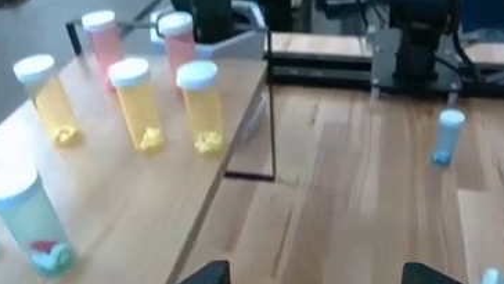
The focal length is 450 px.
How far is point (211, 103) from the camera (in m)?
0.301
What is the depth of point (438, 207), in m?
0.481
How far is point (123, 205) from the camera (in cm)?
28.7
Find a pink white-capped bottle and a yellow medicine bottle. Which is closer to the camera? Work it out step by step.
Pink white-capped bottle: at (97, 22), depth ≈ 35.5 cm
Yellow medicine bottle: at (129, 71), depth ≈ 29.2 cm
Compare the depths: 29.2 < 35.5
Answer: yellow medicine bottle
